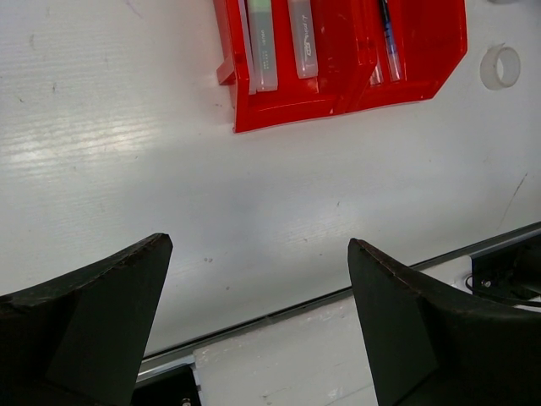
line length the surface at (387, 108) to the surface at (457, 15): 11.2 centimeters
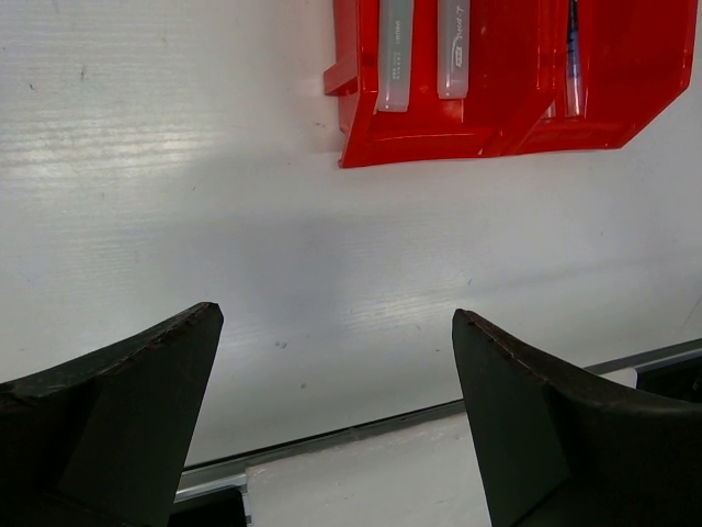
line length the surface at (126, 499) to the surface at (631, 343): 49.4 centimeters
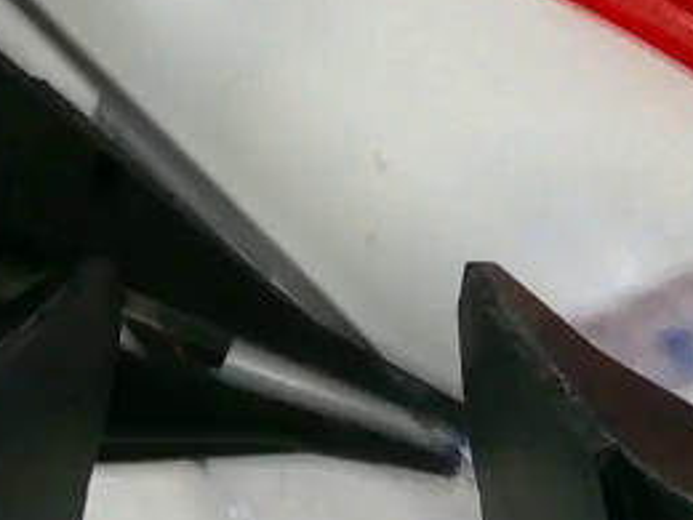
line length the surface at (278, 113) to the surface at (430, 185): 12.1 centimeters
